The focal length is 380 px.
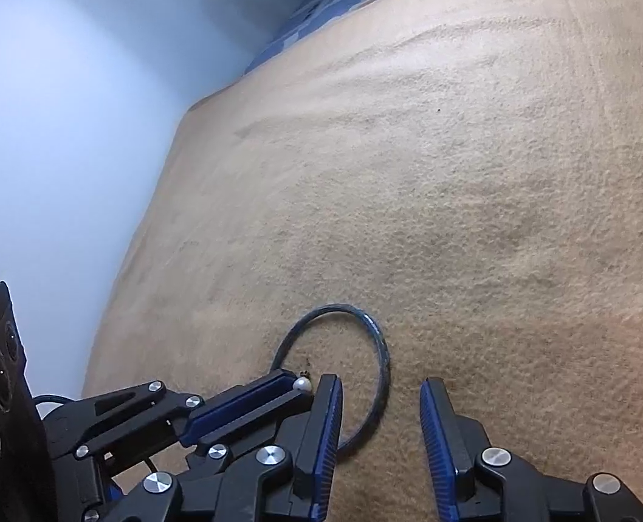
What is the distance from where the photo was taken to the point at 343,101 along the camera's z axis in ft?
0.876

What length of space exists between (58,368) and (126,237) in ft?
0.694

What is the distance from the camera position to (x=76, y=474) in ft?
0.373

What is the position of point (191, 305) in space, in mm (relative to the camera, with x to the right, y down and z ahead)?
(-99, 32, 271)

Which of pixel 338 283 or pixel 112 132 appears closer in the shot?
pixel 338 283

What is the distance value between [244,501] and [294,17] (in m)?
0.869

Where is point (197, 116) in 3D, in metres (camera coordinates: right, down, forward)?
(-0.200, -0.226, 0.536)

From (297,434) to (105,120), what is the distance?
1.870 feet

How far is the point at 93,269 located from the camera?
18.00 inches

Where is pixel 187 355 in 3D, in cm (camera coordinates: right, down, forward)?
(-9.4, 6.4, 24.3)

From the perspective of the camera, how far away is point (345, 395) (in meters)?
0.143

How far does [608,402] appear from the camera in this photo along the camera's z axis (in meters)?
0.078

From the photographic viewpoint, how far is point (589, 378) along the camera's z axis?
85 millimetres

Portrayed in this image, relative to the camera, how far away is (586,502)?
5.1cm

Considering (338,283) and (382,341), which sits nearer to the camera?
(382,341)

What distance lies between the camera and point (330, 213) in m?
0.207

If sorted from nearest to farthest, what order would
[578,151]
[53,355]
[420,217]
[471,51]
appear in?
[578,151]
[420,217]
[471,51]
[53,355]

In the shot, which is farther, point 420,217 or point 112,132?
point 112,132

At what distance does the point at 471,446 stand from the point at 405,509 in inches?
1.88

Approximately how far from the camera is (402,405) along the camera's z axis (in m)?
0.124

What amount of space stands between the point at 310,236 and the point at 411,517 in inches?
5.95

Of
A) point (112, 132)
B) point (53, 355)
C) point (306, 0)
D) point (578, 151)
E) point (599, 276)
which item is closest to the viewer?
point (599, 276)

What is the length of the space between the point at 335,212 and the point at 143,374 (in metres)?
0.215
